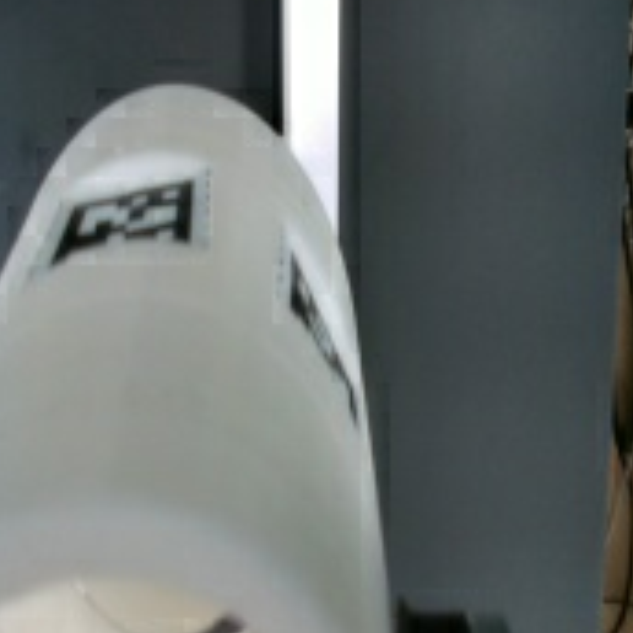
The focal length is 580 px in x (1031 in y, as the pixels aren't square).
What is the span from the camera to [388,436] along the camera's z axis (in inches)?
11.47

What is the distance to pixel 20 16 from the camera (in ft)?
0.813

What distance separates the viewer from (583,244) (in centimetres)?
30.1

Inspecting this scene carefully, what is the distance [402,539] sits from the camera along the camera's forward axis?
0.976ft

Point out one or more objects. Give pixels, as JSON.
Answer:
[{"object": "shade", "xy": [178, 384]}]

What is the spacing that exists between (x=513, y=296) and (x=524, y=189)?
0.031 meters

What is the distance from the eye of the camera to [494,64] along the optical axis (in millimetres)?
285

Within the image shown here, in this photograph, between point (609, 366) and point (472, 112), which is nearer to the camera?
point (472, 112)

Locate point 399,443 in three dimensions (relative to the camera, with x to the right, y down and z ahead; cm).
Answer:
(4.2, 3.6, 29.3)

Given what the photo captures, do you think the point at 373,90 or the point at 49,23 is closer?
the point at 49,23

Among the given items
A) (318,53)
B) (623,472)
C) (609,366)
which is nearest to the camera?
(318,53)

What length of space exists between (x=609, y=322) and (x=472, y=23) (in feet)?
0.387

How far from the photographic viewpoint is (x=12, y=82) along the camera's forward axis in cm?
24.9

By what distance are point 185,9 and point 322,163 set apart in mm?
73

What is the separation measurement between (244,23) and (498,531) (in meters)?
0.194

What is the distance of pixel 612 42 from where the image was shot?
29.5 centimetres

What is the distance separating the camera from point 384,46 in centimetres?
27.5

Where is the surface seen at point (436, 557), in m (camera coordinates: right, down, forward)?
(0.063, 0.071, 0.301)
